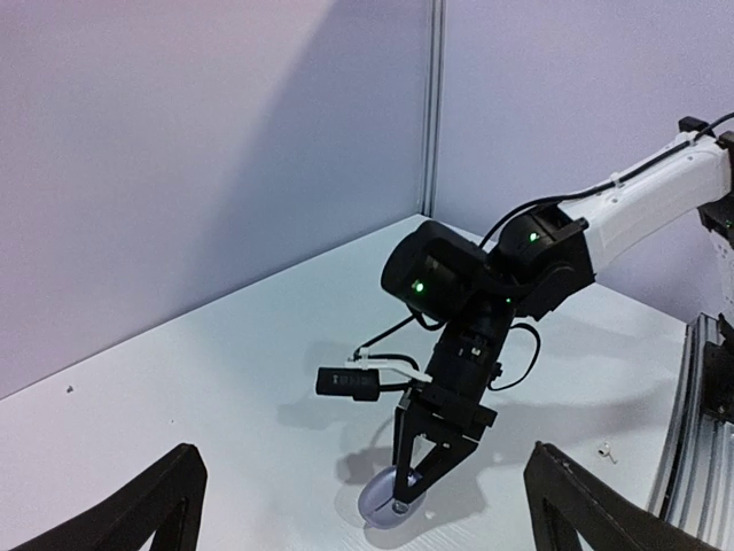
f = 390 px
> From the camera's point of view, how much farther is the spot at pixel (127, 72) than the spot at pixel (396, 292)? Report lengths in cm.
Roughly 10.8 cm
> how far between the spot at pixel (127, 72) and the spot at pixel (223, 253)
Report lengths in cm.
Roughly 33.5 cm
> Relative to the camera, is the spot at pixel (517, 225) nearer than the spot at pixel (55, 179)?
Yep
